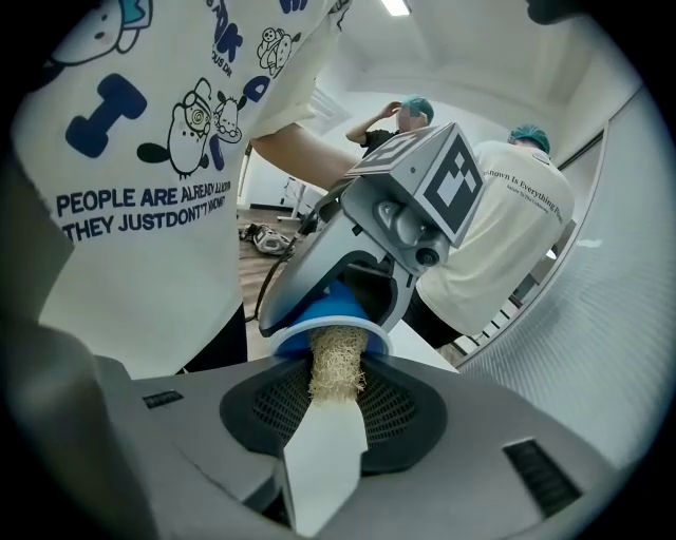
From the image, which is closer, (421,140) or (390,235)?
(421,140)

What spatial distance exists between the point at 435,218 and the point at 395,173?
4.1cm

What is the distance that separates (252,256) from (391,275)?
1.595 meters

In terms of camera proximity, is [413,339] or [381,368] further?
[413,339]

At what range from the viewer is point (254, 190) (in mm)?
2201

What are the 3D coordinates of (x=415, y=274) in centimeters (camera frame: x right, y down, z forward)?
(7.0, 0.7, 13.8)

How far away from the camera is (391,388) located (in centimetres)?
6.4

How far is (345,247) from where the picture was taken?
4.03 inches

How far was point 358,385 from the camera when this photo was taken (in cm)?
9.0

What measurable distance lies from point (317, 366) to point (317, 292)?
49mm

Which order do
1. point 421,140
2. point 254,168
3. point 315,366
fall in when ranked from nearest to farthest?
point 421,140
point 315,366
point 254,168

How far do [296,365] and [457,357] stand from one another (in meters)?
2.225

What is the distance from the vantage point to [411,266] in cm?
12.8

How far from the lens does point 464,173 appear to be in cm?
8.1

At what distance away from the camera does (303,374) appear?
0.288 ft

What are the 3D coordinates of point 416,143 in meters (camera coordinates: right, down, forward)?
(0.045, -0.072, 0.073)

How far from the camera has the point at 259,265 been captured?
1.391 m

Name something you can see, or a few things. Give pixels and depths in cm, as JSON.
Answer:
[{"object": "scrubber", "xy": [335, 364], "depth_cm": 9.0}, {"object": "blue cup", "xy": [317, 310], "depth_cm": 10.5}]
